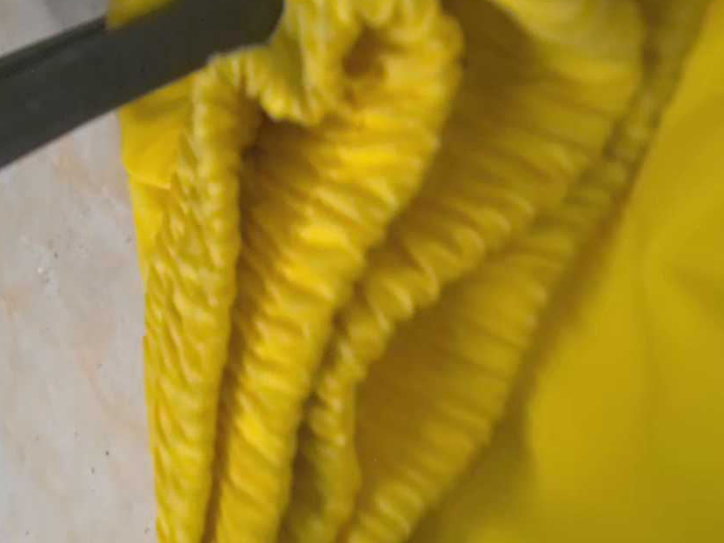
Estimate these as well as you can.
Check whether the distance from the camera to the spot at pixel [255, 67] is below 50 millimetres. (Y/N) N
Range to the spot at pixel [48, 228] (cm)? 17.1 centimetres
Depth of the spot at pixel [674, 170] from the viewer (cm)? 8.3 centimetres
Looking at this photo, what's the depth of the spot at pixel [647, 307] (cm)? 8.8 centimetres
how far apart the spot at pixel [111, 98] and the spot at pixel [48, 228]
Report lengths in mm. 103 millimetres
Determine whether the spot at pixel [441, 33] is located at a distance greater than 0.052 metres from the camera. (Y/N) Y
